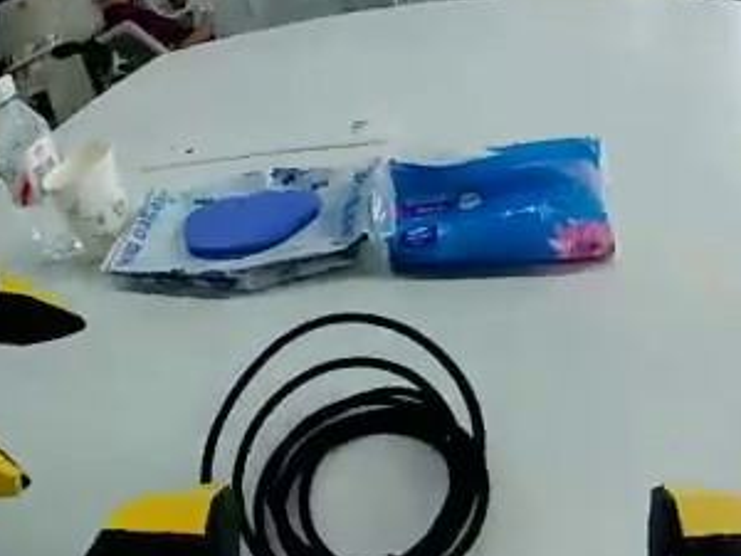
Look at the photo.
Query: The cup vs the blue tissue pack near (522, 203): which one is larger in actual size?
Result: The blue tissue pack
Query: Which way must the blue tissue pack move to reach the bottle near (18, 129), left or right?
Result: Left
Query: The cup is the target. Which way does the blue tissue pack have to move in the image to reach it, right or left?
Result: Left
